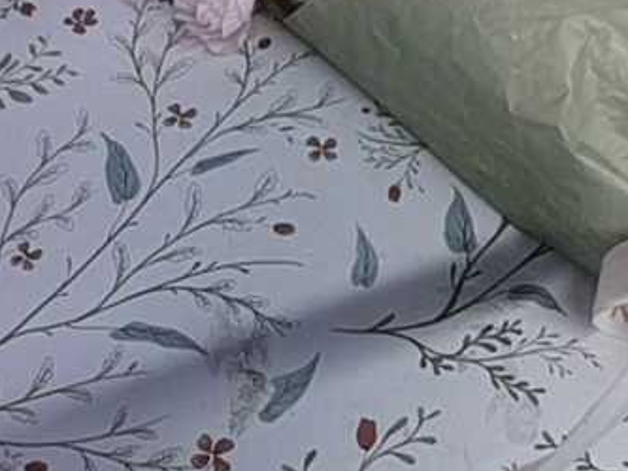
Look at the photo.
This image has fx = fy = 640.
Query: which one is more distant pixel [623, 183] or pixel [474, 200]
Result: Pixel [474, 200] sits farther back.
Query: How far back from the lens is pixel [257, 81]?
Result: Approximately 0.283 meters.
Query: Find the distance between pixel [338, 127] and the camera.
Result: Depth: 0.277 meters.
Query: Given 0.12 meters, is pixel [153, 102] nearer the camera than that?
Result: Nope
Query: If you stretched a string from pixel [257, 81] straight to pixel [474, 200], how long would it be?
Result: approx 0.109 meters
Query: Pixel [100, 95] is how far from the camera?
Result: Roughly 0.269 meters.
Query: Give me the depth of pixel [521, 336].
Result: Somewhere near 0.244 meters.
